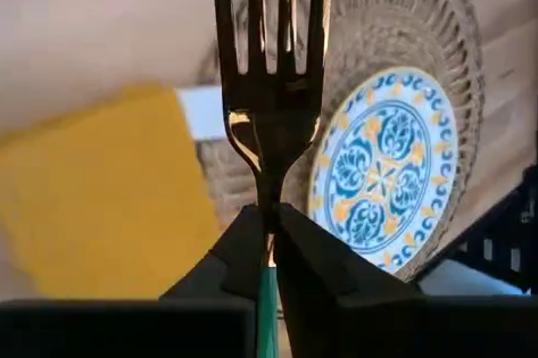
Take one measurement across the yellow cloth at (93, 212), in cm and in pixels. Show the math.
Real span: about 12.3 cm
Edge pixels: (11, 245), (201, 171)
Apparent span = sqrt((201 - 11)^2 + (245 - 171)^2) = 204 px
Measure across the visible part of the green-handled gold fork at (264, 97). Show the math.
Real span: about 2.7 cm
Edge pixels: (223, 97), (321, 97)
Apparent span = 321 - 223 = 98 px
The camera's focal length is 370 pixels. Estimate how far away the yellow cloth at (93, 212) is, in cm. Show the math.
Distance = focal length * real span / apparent span = 370 * 12.3 / 204 = 22.3 cm
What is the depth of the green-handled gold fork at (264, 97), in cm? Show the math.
Distance = focal length * real span / apparent span = 370 * 2.7 / 98 = 10.2 cm
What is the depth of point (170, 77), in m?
0.239
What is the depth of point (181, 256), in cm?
26.7
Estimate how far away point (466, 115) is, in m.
0.418
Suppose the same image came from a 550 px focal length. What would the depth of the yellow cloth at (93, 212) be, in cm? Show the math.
Distance = focal length * real span / apparent span = 550 * 12.3 / 204 = 33.2 cm
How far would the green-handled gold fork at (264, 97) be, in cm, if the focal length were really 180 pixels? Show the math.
Distance = focal length * real span / apparent span = 180 * 2.7 / 98 = 5.0 cm
